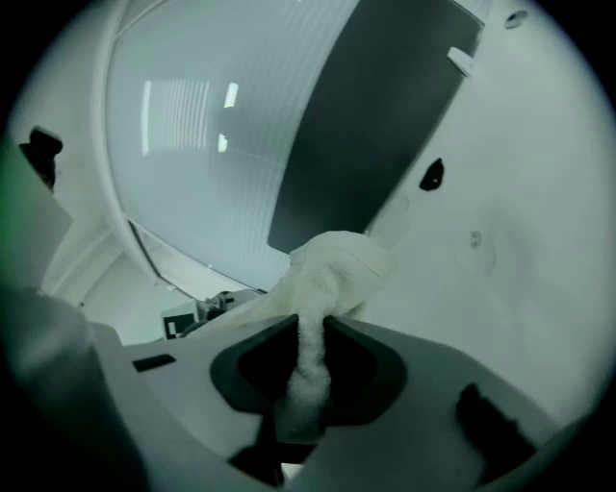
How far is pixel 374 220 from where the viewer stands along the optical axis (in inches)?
12.99

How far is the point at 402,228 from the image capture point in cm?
22.7

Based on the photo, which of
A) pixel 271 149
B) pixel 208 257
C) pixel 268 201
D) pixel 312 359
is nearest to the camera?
pixel 312 359

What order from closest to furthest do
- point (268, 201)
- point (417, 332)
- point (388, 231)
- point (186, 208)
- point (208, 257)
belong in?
point (417, 332)
point (388, 231)
point (268, 201)
point (186, 208)
point (208, 257)

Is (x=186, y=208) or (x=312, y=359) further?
(x=186, y=208)

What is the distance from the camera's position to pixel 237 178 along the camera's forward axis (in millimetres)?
388

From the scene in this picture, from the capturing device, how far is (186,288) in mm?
1333

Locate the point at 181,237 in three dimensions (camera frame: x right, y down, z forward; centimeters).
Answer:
(-67.1, -3.8, 60.8)

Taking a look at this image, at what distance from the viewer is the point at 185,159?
1.199 ft

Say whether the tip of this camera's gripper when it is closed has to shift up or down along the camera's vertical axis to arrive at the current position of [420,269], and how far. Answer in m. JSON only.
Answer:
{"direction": "up", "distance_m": 0.022}

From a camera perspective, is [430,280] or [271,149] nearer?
[430,280]

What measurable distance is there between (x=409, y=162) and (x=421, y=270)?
0.22 m

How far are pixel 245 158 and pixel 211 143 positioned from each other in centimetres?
13.3

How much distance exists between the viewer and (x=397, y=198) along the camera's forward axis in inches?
10.86

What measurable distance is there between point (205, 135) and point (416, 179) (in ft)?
1.84

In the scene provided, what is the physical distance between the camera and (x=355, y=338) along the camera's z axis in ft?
0.22

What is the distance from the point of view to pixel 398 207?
0.26 m

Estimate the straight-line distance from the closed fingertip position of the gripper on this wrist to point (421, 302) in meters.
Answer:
0.14

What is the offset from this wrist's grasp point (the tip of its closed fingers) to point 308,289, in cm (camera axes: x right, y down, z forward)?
(0.5, -1.8, 0.4)

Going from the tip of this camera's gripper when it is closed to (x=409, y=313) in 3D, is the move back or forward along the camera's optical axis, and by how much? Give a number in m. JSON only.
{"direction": "forward", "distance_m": 0.038}

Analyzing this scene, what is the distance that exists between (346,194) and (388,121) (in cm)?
17.1

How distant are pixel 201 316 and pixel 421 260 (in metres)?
0.30

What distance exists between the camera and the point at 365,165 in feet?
0.86

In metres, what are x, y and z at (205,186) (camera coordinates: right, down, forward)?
(-0.365, -0.203, 0.421)

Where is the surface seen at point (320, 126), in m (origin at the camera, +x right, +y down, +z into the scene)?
(0.020, -0.228, 0.232)

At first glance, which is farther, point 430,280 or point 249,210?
point 249,210

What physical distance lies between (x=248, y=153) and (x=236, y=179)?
0.300 feet
